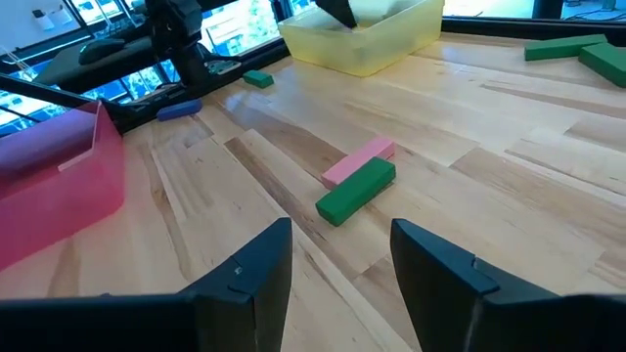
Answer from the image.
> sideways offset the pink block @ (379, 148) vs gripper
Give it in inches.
1.8 in to the right, approximately.
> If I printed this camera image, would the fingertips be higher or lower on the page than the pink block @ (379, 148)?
In the camera image, the fingertips appear lower than the pink block @ (379, 148).
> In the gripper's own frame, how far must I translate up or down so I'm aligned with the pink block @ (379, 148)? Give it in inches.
Go 1.0 in down.
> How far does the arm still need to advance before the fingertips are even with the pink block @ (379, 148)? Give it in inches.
Looks like 7.7 in.
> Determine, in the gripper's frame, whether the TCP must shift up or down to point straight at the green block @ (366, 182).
You'd move down.
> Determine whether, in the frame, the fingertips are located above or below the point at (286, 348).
In the frame, the fingertips are above the point at (286, 348).
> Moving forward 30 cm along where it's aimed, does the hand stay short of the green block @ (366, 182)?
No.
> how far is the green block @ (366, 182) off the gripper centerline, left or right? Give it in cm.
2.9 cm to the right or so.
